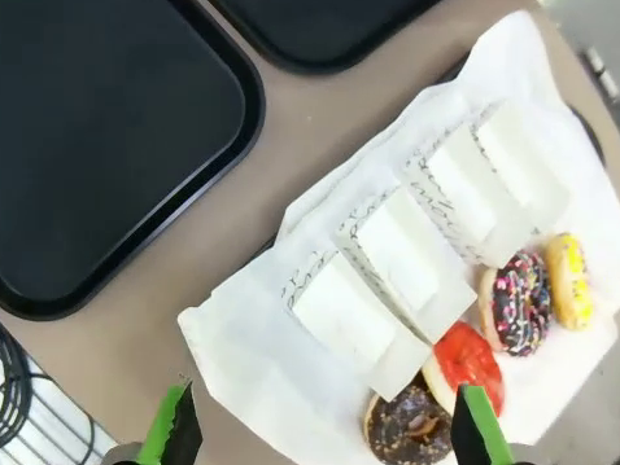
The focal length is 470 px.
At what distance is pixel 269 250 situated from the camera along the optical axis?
0.870ft

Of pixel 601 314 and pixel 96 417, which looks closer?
pixel 96 417

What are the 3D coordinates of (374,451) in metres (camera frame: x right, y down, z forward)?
(0.045, 0.153, 0.305)

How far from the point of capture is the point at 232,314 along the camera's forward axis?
0.873 feet

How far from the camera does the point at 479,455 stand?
0.339 ft

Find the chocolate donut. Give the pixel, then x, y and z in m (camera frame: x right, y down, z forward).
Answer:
(406, 428), at (0.068, 0.136, 0.308)

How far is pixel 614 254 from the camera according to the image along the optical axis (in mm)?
354

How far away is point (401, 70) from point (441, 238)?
0.118 meters

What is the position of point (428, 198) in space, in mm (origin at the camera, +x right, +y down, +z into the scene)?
(75, -22, 292)

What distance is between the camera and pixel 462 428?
119 mm

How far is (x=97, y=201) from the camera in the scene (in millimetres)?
261

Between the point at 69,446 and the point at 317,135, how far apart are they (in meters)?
0.416

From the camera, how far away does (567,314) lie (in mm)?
321

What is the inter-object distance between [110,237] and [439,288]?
0.204 meters

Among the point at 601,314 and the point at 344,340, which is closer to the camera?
the point at 344,340

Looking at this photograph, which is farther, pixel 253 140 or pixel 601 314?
pixel 601 314

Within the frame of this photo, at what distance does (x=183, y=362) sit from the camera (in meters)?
0.286
